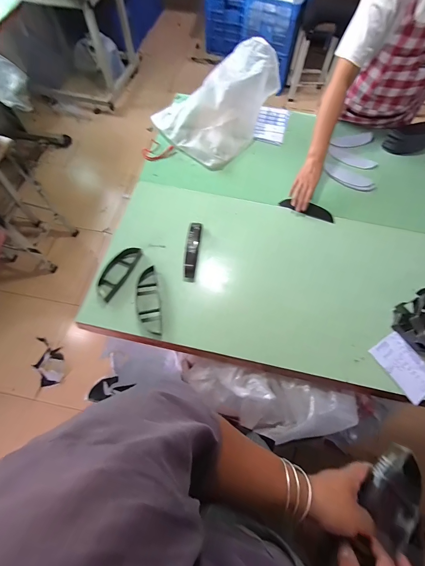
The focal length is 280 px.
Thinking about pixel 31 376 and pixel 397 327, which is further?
pixel 31 376

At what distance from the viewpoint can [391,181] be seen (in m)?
0.99

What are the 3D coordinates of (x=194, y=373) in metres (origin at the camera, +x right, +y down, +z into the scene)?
(-0.049, 0.245, 0.752)

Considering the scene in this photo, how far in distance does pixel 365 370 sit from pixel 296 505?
498 mm

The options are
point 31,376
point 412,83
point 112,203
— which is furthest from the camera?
point 112,203

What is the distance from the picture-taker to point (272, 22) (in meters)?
1.86

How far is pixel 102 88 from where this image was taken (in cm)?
222.5

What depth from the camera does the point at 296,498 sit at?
1.041 ft

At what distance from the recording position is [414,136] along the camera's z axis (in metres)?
0.99

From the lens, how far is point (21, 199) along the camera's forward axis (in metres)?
1.59

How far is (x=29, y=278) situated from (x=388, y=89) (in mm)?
1936

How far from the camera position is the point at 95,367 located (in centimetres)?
140.6

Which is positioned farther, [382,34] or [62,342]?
[62,342]

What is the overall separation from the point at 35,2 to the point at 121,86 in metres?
0.67

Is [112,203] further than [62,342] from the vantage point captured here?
Yes

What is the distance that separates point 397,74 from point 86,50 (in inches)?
90.89

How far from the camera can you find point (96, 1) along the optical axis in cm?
171.6

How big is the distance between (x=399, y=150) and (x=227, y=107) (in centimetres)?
64.3

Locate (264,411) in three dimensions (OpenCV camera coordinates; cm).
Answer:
(13.5, 33.5, 72.1)

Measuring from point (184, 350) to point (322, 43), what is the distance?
2193 mm

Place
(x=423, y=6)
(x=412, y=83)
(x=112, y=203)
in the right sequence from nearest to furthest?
(x=423, y=6)
(x=412, y=83)
(x=112, y=203)

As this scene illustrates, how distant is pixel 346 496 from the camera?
336mm

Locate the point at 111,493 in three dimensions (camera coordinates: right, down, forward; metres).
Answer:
(-0.048, 0.099, 0.130)
